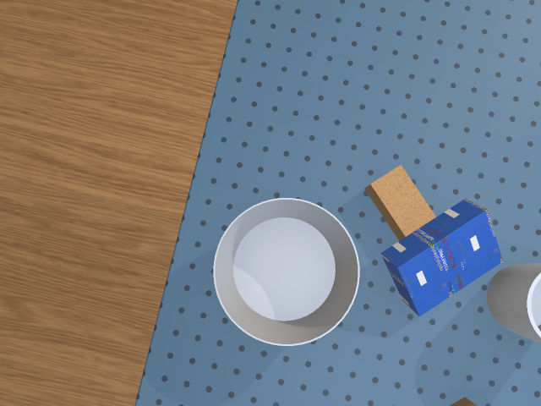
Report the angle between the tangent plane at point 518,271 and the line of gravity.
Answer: ~3°
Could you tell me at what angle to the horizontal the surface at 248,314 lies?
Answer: ~79°
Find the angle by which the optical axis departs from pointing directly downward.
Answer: ~7°
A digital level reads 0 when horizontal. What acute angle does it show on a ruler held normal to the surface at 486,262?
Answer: ~58°
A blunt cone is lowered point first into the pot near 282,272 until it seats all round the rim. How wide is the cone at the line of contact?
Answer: ~0.139m
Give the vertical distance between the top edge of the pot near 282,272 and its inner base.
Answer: ~0.069m
